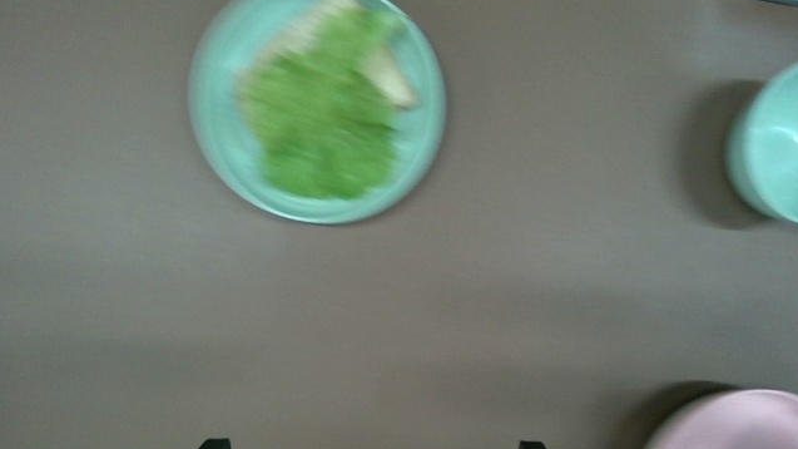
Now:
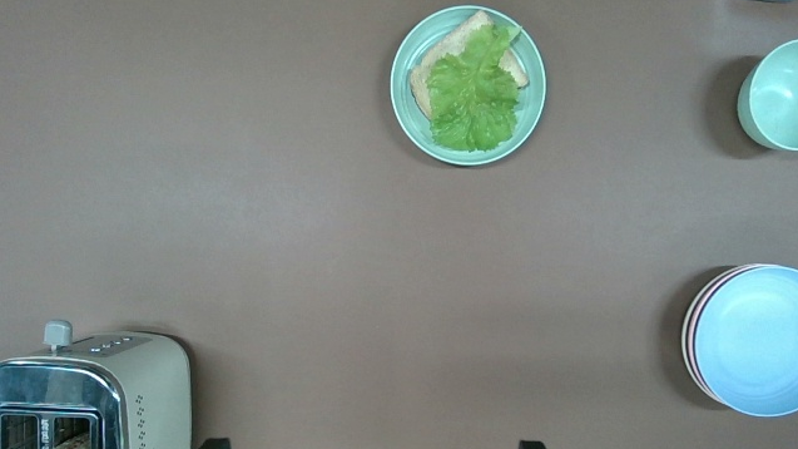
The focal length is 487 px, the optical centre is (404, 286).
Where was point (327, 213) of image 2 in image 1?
[105, 284]
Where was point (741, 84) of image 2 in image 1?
[730, 123]
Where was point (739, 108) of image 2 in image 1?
[729, 157]
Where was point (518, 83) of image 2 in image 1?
[396, 100]
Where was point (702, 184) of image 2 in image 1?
[673, 264]
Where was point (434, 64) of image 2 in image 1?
[264, 65]
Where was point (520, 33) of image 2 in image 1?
[405, 24]
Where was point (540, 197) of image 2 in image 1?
[433, 273]
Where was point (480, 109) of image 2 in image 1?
[335, 137]
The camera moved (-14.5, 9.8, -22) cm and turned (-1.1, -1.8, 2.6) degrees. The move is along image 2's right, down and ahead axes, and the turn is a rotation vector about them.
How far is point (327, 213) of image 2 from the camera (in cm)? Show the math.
Same point in image 1: (105, 284)
Lens distortion: small
With the camera's turn undone = (105, 284) rotated by (1.1, 1.8, -2.6) degrees = (126, 288)
Shift in x = 126 − 327 = -201 px
Pixels from centre = 126 − 404 = -278 px
Depth = (focal length × move right − pixels from centre × move ahead) / shift = (487 × (-14.5) − (-278) × (-22)) / (-201) = (-7061.5 − 6116) / (-201) = -13177.5 / (-201) = 65.6 cm
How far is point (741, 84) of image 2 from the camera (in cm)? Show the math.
Same point in image 1: (730, 123)
Lens distortion: small
With the camera's turn undone = (730, 123) rotated by (1.1, 1.8, -2.6) degrees = (747, 93)
Shift in y = 93 − 84 = 9 px, too small to triangulate
Depth by eye ≈ 65.0 cm
